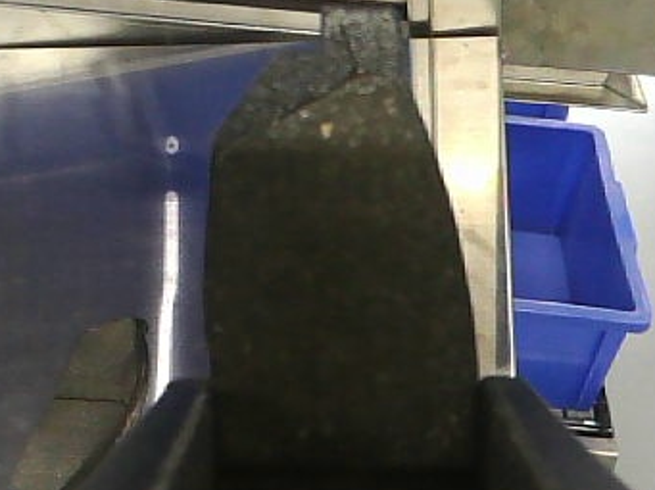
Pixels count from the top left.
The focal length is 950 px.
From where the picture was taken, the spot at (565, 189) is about 129.3cm away.
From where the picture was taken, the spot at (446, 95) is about 57.8cm away.
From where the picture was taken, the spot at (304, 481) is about 11.8cm away.
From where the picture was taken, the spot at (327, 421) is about 11.7cm away.
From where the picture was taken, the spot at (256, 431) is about 11.8cm away.
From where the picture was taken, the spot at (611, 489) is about 9.3cm away.
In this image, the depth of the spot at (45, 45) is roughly 67.3cm.
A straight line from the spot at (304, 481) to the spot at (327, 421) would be 0.8cm long.
